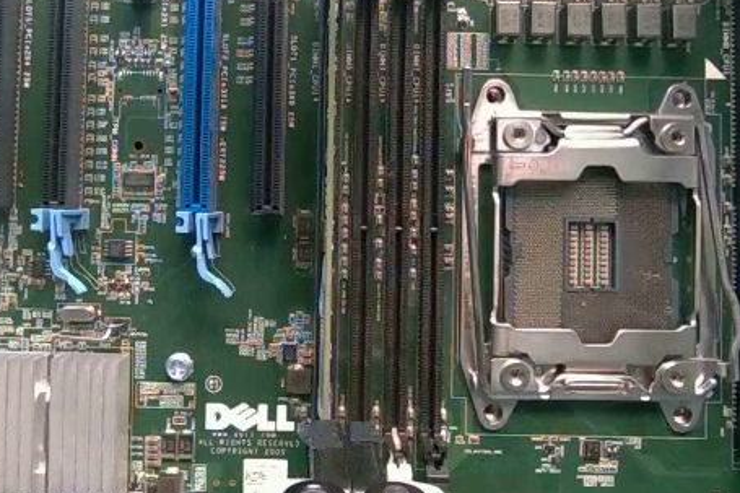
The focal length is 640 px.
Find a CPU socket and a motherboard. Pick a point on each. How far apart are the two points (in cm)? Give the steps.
CPU socket: pixel (591, 301), depth: about 18.8 cm
Motherboard: pixel (269, 134), depth: about 18.9 cm
Offset across the image: about 10.7 cm
Depth offset = 18.9 - 18.8 = 0.1 cm
Distance = sqrt(offset across the image^2 + depth offset^2) = sqrt(10.7^2 + 0.1^2) = 10.7 cm
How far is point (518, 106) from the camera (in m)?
0.193
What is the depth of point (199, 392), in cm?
19.1
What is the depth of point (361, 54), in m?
0.193
